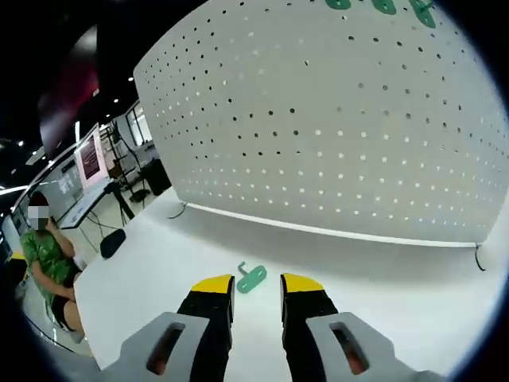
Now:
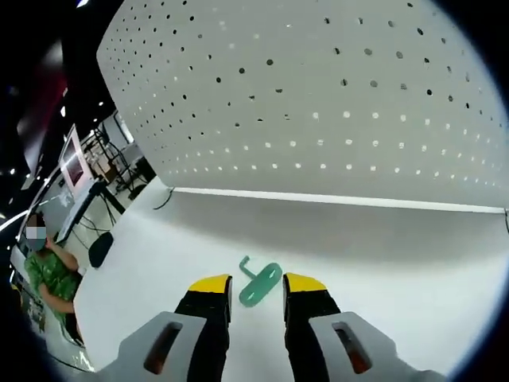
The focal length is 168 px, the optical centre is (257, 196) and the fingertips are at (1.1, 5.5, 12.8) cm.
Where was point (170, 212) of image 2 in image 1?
[183, 223]
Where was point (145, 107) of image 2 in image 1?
[171, 124]
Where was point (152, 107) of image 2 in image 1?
[178, 125]
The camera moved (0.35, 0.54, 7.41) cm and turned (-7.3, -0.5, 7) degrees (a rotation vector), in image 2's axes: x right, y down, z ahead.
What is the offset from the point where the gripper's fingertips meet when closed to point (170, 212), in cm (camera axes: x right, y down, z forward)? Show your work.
Same point in image 1: (183, 223)
Lens distortion: too large to triangulate
Estimated depth ≈ 27.1 cm
Right of the camera ≈ -15.5 cm
Down from the camera ≈ 2.9 cm
Offset = (right, down, depth) - fingertips = (-15.5, 2.9, 27.1) - (1.1, 5.5, 12.8) = (-16.6, -2.6, 14.3) cm
Between the fingers? no
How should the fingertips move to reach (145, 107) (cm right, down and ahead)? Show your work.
Same point in image 1: (171, 124)
Lens distortion: too large to triangulate
Estimated depth ≈ 18.0 cm
Right of the camera ≈ -16.5 cm
Down from the camera ≈ -13.1 cm
Offset = (right, down, depth) - fingertips = (-16.5, -13.1, 18.0) - (1.1, 5.5, 12.8) = (-17.6, -18.6, 5.2) cm
Between the fingers? no
